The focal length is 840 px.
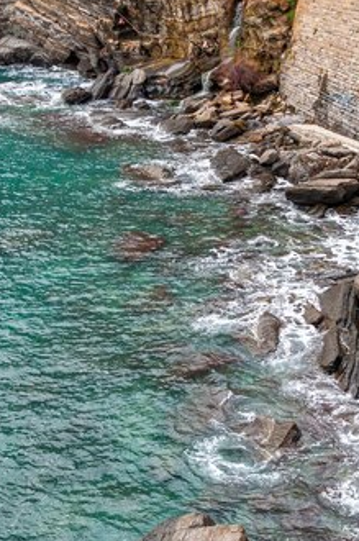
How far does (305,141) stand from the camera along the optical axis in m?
28.8

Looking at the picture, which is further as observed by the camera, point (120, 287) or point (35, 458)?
point (120, 287)

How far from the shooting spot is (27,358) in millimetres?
17551

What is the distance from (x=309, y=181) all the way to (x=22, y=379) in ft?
40.3

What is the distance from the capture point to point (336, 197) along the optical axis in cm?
2452

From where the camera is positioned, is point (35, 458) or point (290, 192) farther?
point (290, 192)

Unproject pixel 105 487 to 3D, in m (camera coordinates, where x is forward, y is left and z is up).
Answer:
(13.87, 1.21, -3.57)

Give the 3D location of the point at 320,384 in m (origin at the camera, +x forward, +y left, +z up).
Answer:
(16.34, -2.76, -2.23)

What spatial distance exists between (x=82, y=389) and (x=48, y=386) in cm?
70

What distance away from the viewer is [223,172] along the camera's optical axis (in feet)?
90.3

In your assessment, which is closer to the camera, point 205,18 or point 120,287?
point 120,287

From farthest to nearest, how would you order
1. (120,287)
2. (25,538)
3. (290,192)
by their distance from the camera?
(290,192), (120,287), (25,538)

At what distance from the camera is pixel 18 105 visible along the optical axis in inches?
1485

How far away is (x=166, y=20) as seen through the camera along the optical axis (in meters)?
38.1

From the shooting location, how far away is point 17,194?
27.2 meters

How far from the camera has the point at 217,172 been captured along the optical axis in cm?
2788

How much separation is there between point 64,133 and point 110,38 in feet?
30.5

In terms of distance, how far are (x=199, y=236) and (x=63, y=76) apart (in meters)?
22.6

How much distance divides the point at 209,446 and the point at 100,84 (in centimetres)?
2676

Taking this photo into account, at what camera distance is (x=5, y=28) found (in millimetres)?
47240

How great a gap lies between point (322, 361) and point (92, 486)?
5.51 m

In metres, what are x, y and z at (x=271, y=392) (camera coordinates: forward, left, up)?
(16.13, -1.77, -2.36)

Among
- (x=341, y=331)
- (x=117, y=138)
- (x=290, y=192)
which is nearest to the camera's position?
(x=341, y=331)
